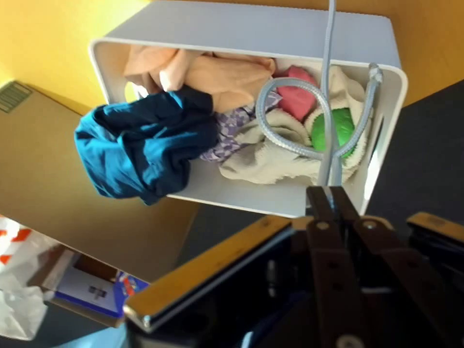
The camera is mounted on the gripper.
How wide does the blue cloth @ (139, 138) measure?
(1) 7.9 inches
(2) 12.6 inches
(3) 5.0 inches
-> 1
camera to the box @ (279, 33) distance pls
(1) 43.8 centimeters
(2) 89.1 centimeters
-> 1
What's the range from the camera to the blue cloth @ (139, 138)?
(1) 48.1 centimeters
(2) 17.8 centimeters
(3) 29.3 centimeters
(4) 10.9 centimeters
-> 1
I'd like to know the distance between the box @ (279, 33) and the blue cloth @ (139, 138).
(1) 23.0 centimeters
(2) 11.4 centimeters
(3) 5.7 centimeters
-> 1
